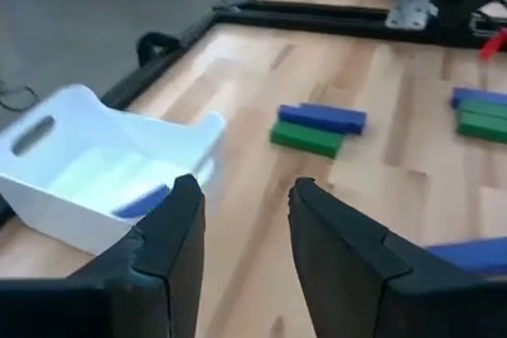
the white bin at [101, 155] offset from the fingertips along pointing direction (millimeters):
326
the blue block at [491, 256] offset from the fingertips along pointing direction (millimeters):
155
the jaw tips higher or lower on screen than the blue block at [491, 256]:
higher
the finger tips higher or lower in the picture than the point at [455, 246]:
higher
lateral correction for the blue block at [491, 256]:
right
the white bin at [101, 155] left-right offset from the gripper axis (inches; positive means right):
-5.3
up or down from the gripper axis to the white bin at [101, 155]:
down
